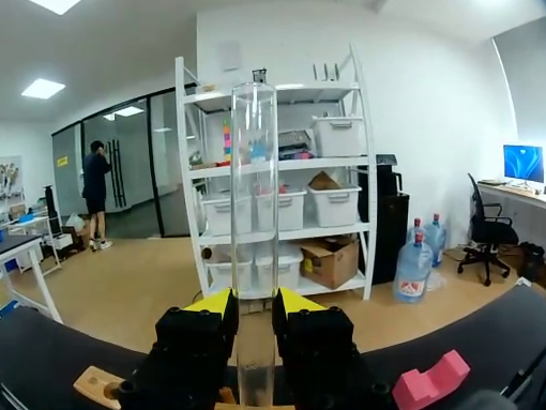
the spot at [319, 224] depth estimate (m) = 1.35
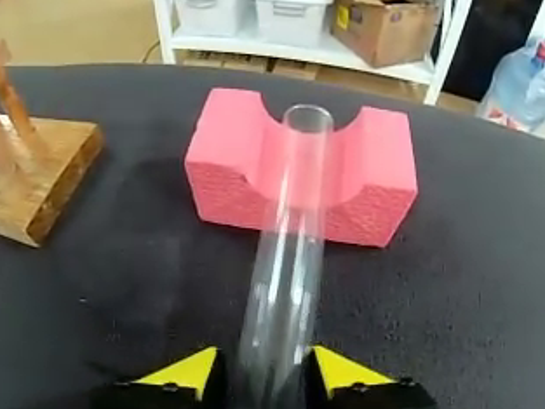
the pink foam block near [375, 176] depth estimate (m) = 0.12
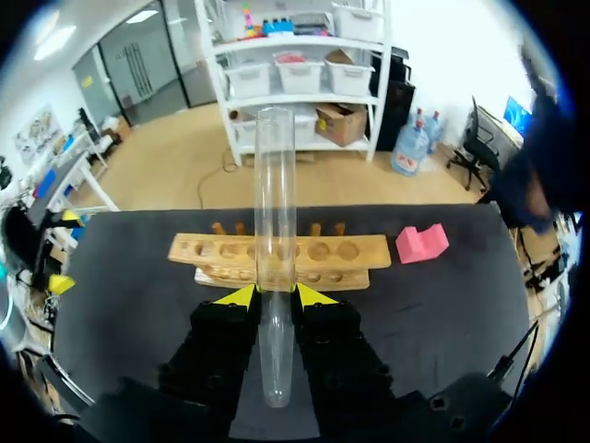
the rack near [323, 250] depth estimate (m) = 0.19
